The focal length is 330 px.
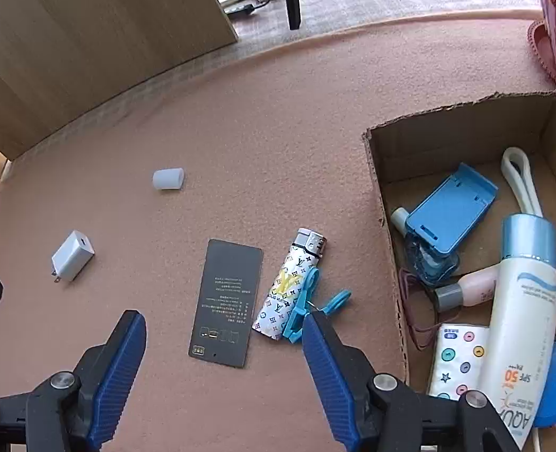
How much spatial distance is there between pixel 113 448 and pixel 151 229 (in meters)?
0.220

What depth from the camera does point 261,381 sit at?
214mm

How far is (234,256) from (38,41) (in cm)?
44.2

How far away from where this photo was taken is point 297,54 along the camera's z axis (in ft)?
1.090

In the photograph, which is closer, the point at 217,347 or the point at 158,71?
the point at 217,347

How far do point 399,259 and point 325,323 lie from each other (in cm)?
12.0

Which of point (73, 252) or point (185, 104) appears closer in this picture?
point (73, 252)

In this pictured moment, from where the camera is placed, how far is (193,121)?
13.55 inches

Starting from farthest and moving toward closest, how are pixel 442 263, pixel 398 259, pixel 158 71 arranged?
pixel 158 71 > pixel 398 259 > pixel 442 263

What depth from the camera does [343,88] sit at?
294 millimetres

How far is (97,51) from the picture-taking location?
1.212 ft

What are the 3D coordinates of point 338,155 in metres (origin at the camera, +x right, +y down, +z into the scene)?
(0.052, -0.058, 0.267)

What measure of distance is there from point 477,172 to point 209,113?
0.890 ft

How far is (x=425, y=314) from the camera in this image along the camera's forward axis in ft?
0.635

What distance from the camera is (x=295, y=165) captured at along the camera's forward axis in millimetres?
277

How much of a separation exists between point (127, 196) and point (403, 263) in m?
0.286

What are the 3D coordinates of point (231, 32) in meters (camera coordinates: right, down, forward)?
(-0.052, -0.256, 0.374)

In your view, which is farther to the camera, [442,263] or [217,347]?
[217,347]

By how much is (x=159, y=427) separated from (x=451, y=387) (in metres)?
0.219

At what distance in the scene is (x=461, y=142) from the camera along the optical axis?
19.9 centimetres

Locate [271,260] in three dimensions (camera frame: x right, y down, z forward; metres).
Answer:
(-0.005, 0.027, 0.250)

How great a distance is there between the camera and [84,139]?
423 mm

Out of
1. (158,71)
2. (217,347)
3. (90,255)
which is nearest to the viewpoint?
(217,347)
